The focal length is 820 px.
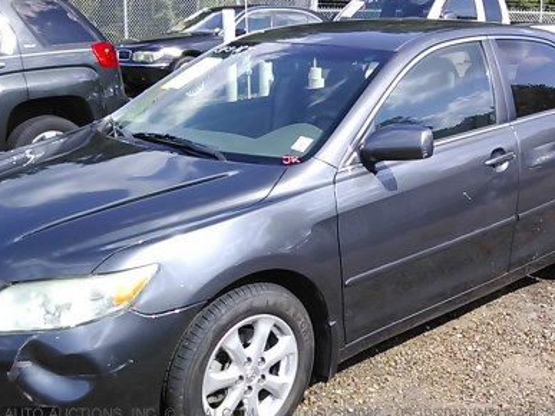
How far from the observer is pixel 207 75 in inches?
176

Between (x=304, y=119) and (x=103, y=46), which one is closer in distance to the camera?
(x=304, y=119)

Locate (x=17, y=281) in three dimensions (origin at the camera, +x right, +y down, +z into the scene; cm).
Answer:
(-91, 26, 287)

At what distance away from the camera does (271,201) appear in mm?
3321

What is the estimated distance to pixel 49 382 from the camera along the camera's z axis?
2.80 meters

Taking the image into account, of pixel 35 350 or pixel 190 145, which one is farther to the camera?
pixel 190 145

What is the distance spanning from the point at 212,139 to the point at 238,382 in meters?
1.23

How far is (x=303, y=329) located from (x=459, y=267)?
111 cm

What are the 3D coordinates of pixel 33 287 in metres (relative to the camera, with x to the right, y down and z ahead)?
(-0.85, 0.28, 2.87)

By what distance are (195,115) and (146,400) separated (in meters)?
1.69

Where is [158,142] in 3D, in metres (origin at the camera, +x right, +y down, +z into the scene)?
(-0.58, -0.31, 3.98)

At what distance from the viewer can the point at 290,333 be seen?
335 cm

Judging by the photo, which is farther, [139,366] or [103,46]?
[103,46]

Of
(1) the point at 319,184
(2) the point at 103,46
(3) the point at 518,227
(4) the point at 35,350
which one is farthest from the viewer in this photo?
(2) the point at 103,46

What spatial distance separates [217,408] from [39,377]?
2.36 feet

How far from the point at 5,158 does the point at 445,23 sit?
2.49 m

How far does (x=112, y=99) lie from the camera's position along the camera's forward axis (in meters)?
7.70

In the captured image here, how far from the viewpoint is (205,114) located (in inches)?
163

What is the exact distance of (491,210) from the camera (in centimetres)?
422

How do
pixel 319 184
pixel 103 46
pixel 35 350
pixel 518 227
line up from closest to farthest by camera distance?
pixel 35 350 → pixel 319 184 → pixel 518 227 → pixel 103 46

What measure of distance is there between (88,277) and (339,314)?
1169 millimetres

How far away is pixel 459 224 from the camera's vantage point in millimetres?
4045

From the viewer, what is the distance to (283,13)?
14.0 meters
